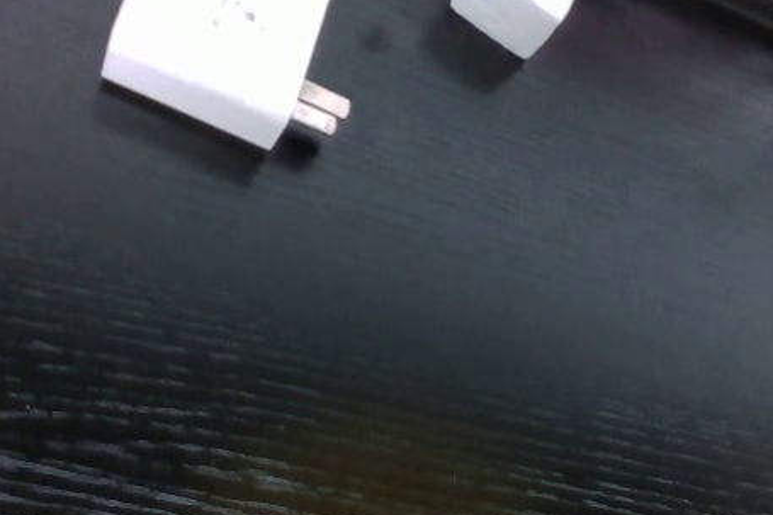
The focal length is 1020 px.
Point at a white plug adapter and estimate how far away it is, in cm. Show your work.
Location: (218, 58)
Endpoints: (102, 67), (308, 67)
Span in the image = 308 - 102 = 206 px
Real span ≈ 5.9 cm
Depth = focal length · real span / span in the image = 1020 · 5.9 / 206 = 29.2 cm
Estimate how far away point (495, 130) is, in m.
0.361
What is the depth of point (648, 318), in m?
0.369
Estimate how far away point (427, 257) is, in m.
0.340
